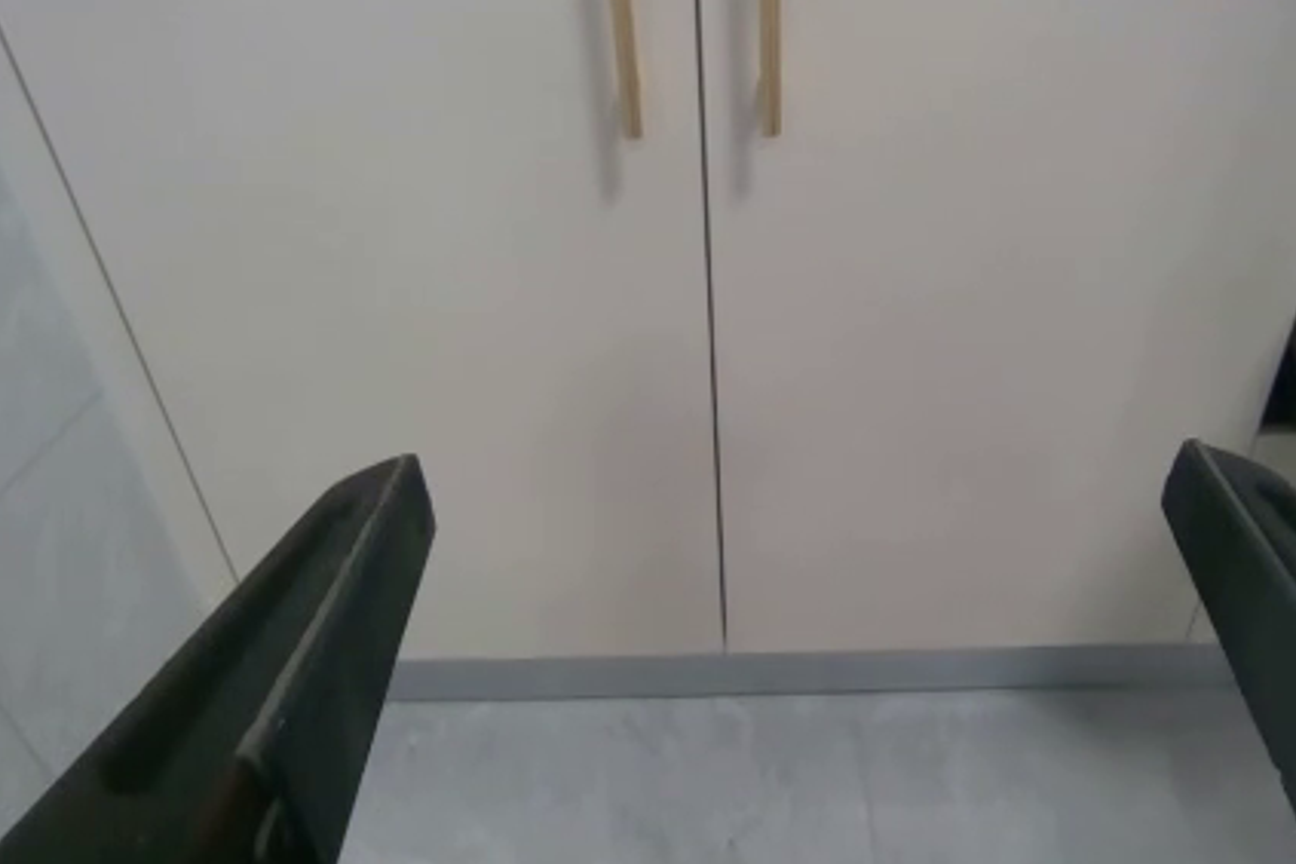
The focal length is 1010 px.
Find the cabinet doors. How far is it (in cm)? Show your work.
Position in the image: (978, 268)
Opposite edges: (715, 306), (1294, 306)
Size in pixels = 1294 - 715 = 579 px
Physical size ≈ 40.7 cm
Depth = focal length * physical size / size in pixels = 1010 * 40.7 / 579 = 71.0 cm
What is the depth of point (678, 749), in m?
0.988
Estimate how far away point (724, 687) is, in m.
1.032
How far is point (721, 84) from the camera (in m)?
0.607
